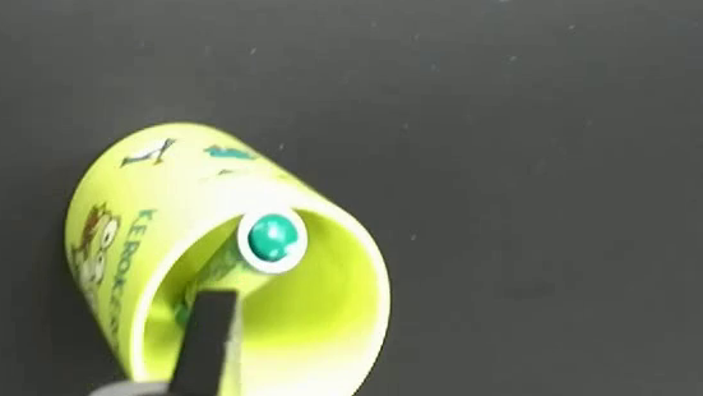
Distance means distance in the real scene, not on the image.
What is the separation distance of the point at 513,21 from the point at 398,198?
0.300 ft

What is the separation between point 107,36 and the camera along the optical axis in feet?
1.08

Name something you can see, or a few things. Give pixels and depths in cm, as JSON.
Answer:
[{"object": "marker", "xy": [267, 244], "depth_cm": 29.5}]

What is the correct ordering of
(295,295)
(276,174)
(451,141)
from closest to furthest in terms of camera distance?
(276,174) < (295,295) < (451,141)

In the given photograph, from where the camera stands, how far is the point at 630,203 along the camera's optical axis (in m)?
0.48

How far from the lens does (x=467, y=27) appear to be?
399 mm

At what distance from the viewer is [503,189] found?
17.22 inches

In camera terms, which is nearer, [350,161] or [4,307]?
[4,307]

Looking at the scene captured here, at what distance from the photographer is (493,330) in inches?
18.29

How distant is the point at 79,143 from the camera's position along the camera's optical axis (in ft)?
1.10

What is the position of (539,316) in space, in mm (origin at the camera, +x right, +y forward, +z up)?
(95, 476, -60)

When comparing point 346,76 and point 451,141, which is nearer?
point 346,76

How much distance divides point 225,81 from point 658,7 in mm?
218

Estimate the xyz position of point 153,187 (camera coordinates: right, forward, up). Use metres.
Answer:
(-0.063, 0.298, 0.003)

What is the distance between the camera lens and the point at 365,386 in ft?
1.43

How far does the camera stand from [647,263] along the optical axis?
1.648 feet

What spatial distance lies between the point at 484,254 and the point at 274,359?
0.15 metres

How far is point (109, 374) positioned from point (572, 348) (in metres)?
0.25
